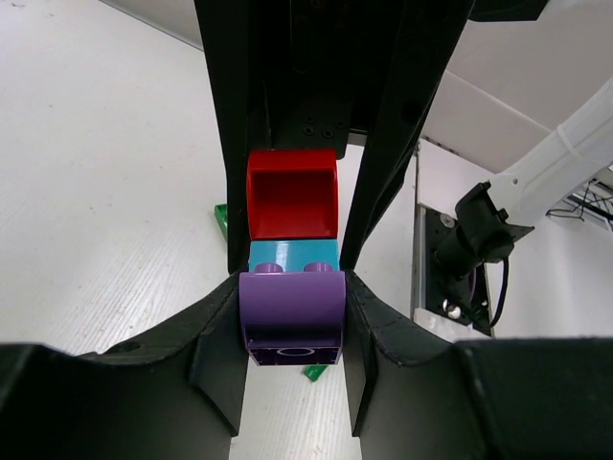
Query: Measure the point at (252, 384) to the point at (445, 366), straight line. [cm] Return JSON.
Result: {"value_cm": 36.8}
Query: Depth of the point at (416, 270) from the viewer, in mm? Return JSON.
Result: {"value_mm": 550}
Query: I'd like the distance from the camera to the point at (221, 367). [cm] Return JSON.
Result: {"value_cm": 9.5}
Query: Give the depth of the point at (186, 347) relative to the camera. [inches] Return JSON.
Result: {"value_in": 2.9}
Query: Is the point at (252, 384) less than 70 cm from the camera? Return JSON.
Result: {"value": true}
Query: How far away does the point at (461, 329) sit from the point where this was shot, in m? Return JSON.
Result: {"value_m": 0.512}
